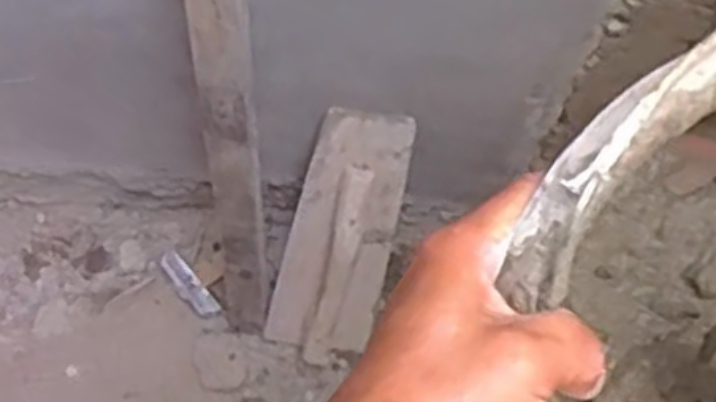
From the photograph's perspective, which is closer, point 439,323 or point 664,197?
point 439,323

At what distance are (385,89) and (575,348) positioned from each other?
2.839ft

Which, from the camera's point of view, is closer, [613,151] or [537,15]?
[613,151]

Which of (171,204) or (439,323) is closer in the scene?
(439,323)

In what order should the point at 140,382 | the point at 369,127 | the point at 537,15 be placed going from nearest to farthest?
the point at 537,15
the point at 369,127
the point at 140,382

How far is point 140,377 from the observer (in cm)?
142.7

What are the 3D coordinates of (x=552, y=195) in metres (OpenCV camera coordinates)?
(0.066, -0.002, 0.357)

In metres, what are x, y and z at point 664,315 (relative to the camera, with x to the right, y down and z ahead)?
(0.149, 0.056, 0.525)

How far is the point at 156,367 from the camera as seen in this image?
143.6cm

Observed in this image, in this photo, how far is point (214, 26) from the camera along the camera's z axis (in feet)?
2.95

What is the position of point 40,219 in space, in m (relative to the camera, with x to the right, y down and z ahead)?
(-0.490, 0.030, 1.496)

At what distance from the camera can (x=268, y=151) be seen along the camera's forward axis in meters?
1.30

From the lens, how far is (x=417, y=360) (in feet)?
1.08

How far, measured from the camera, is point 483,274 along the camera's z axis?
13.81 inches

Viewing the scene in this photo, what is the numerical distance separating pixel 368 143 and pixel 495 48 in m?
0.23

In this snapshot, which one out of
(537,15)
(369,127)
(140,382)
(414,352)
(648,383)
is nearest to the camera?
(414,352)

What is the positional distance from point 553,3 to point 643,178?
1.755ft

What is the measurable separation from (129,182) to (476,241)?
1.18 m

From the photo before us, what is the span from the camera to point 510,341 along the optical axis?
33.3 cm

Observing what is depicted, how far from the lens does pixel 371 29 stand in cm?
111.7

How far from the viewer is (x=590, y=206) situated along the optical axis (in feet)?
1.15

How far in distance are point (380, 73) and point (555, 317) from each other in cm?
84.2

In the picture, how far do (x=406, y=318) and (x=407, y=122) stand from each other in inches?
34.80
